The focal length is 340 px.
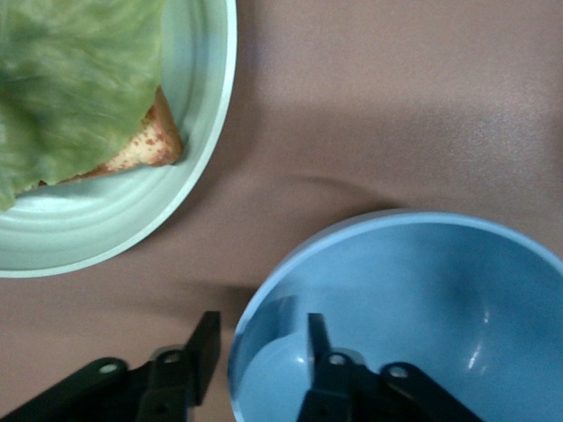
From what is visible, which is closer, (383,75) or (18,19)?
(18,19)

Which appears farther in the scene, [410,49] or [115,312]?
[115,312]

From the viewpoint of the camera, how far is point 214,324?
0.153 meters

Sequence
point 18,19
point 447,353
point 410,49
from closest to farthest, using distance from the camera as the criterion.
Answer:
point 18,19 < point 410,49 < point 447,353

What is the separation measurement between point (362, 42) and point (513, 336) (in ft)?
0.465

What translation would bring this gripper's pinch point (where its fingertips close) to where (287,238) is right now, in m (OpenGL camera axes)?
(0.012, 0.050, -0.005)

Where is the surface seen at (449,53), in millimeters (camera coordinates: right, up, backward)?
(71, 69, -144)

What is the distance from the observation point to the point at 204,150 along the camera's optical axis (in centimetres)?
13.0

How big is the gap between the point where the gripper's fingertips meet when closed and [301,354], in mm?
21

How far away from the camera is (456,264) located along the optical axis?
154 mm

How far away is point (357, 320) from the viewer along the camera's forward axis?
0.569 ft

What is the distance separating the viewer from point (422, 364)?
173mm

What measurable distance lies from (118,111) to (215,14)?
0.163 feet

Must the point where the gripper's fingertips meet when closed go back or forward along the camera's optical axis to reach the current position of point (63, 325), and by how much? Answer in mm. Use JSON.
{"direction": "forward", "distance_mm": 22}

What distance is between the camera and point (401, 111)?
15.2 centimetres

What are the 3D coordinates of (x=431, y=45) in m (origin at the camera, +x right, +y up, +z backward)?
(0.063, 0.072, -0.144)

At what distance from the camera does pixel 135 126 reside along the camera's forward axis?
12.4 cm

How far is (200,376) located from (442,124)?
5.83 inches

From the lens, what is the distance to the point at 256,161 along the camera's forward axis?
0.520 ft

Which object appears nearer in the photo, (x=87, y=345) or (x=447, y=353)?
(x=447, y=353)

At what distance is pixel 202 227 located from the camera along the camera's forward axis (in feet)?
0.552

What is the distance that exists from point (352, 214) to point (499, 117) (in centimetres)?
7.8

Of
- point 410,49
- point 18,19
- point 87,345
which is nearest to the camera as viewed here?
point 18,19

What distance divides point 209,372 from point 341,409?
0.255ft

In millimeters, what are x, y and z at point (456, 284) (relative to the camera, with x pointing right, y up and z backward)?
(81, -33, -159)

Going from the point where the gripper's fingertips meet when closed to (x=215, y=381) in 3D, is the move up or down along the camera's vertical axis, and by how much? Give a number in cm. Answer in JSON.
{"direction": "down", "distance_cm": 3.3}

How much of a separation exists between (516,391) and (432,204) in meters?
0.087
